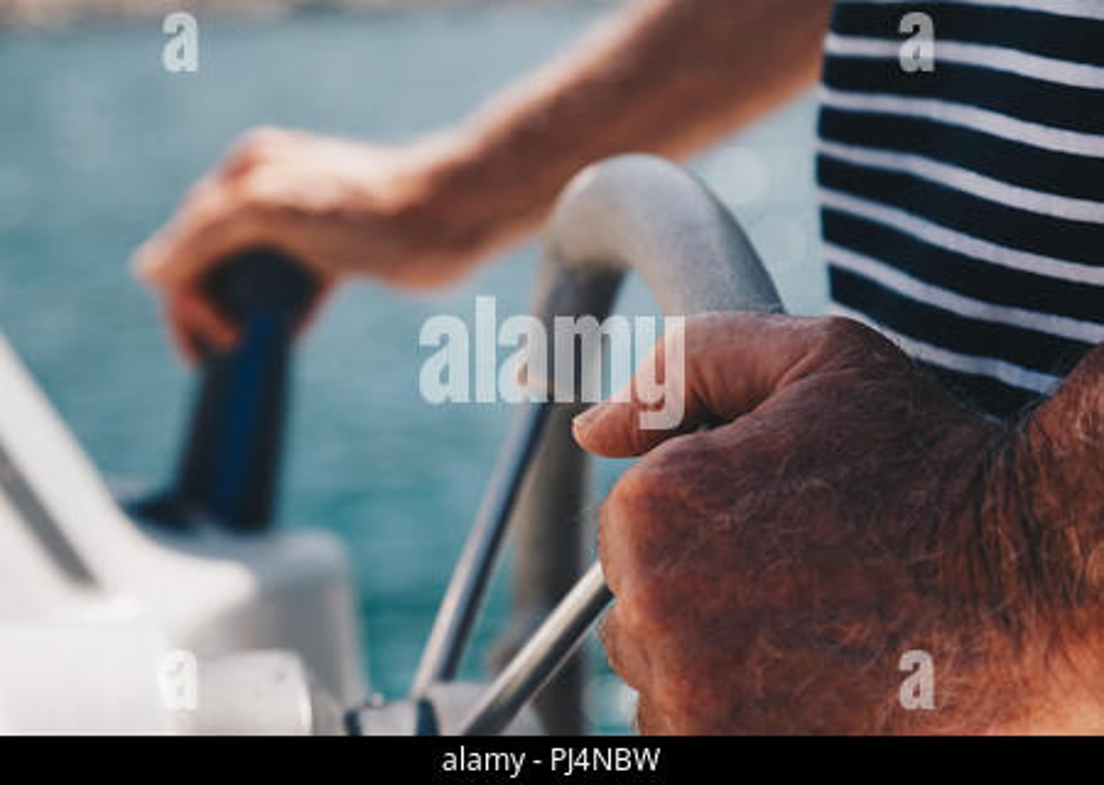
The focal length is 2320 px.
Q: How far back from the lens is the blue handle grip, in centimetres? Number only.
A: 87.3
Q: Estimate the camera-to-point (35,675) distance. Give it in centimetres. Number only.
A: 60.5
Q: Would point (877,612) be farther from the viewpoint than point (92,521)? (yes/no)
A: no
